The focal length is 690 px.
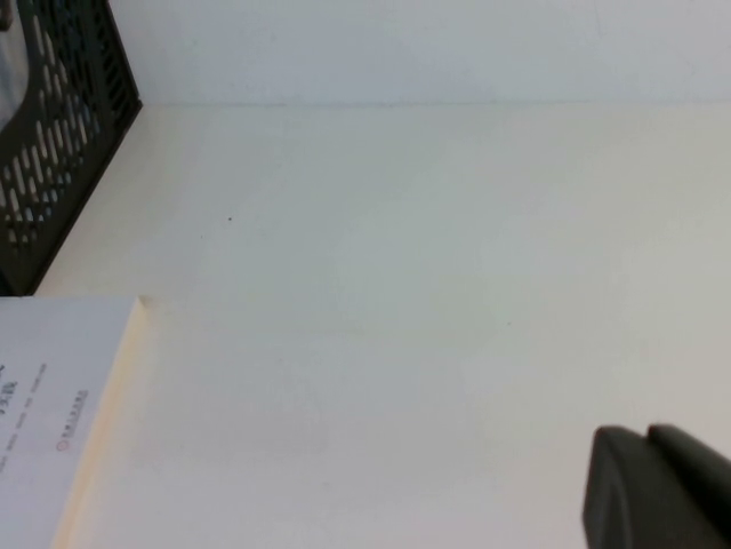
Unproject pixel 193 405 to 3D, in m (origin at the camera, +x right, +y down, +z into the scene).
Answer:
(-0.095, 0.065, 0.392)

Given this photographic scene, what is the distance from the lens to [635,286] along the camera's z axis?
0.445m

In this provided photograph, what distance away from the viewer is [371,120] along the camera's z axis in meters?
0.587

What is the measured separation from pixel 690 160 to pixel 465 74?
7.46 inches

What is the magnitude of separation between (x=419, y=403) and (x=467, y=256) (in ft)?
0.407

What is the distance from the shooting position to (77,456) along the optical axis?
366mm

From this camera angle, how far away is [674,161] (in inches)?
20.99

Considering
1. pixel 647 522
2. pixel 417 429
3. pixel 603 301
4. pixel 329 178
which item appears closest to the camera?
pixel 647 522

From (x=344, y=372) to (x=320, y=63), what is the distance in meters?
0.299

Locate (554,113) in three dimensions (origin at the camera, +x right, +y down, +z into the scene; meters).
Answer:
(0.161, -0.147, 0.584)

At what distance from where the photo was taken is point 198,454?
370 millimetres

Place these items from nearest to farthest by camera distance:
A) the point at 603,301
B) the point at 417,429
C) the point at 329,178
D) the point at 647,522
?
the point at 647,522 < the point at 417,429 < the point at 603,301 < the point at 329,178

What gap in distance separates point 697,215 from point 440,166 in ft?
0.611

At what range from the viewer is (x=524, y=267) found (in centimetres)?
46.0

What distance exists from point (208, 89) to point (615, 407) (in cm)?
42.6

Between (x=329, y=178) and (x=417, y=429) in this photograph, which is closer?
(x=417, y=429)

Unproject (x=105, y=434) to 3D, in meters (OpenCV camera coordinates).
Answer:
(-0.140, 0.079, 0.380)

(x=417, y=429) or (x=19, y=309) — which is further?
(x=19, y=309)

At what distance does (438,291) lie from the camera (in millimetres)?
447

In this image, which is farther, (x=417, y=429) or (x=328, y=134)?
(x=328, y=134)

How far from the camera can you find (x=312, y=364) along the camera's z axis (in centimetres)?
40.9

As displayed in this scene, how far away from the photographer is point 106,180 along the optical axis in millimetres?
542

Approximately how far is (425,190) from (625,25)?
0.208m
